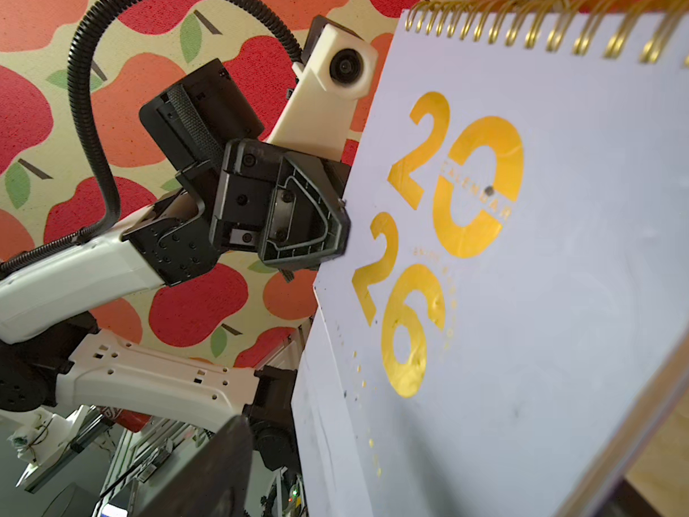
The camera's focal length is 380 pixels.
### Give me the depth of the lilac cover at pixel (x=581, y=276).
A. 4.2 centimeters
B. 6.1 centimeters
B

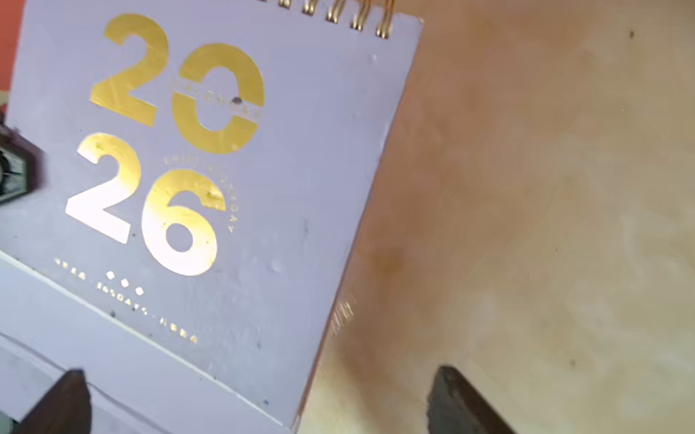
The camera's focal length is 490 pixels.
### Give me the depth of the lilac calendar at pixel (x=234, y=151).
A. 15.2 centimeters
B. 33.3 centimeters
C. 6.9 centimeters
A

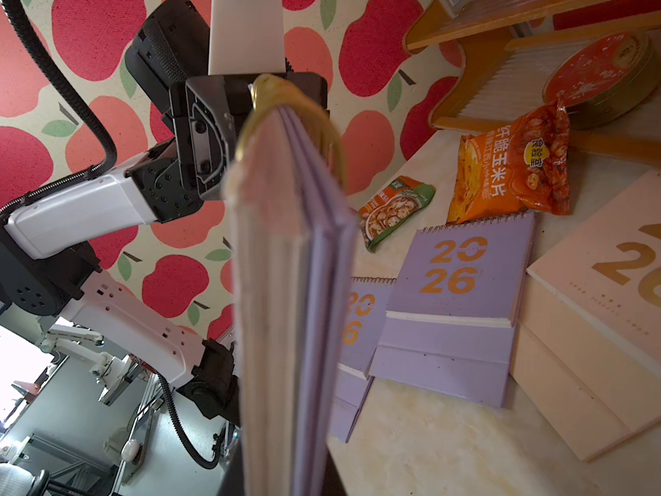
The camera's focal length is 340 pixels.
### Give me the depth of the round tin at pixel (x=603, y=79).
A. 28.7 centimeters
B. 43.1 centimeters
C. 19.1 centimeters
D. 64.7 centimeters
B

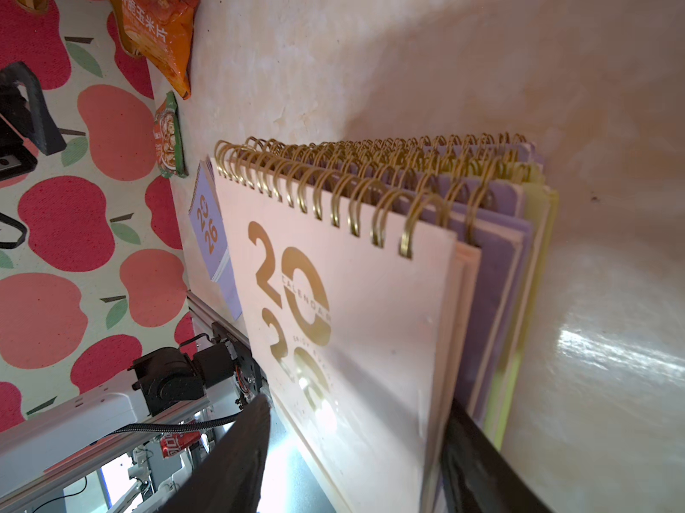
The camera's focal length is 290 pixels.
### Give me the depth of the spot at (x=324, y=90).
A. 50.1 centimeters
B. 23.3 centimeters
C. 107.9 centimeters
B

